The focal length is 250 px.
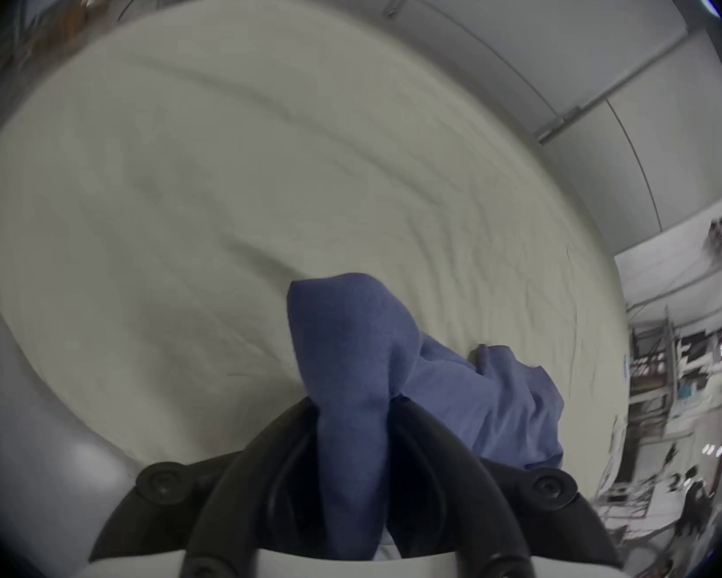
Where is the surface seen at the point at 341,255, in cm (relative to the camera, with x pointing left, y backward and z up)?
(1.7, -21.8, 2.9)

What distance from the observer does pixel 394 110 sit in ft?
1.033

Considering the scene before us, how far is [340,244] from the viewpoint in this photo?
220mm

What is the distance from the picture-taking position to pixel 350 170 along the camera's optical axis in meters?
0.246

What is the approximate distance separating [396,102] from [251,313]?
380mm

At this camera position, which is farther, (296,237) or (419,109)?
(419,109)

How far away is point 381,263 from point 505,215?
265 millimetres

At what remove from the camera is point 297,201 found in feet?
0.702

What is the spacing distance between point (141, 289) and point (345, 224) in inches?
7.35

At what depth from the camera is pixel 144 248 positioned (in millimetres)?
150

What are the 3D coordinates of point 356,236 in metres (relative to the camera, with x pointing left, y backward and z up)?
(0.004, -0.229, 0.048)

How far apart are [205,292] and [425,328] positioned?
19.5 cm

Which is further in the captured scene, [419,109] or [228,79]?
[419,109]

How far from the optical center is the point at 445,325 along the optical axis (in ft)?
0.796

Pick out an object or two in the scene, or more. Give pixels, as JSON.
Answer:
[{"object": "shirt", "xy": [500, 397]}]

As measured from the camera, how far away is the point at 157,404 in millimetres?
130

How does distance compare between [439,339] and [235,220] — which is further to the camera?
[439,339]

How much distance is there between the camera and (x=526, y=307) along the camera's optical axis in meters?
0.311
